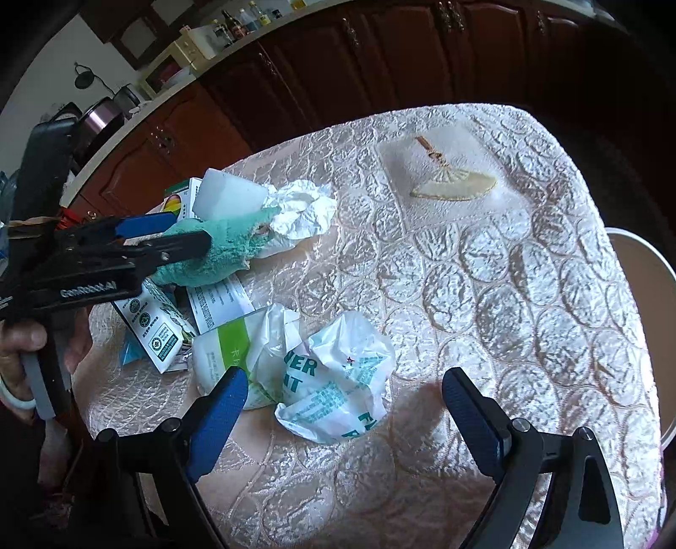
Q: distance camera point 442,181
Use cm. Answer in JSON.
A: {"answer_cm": 17.8}
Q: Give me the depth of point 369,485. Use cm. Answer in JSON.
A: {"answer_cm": 10.2}
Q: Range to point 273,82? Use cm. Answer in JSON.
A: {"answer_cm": 87.3}
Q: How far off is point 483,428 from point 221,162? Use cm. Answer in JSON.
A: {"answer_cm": 138.4}
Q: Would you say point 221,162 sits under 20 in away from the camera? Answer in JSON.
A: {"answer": false}
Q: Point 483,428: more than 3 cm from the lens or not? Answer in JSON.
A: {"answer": true}
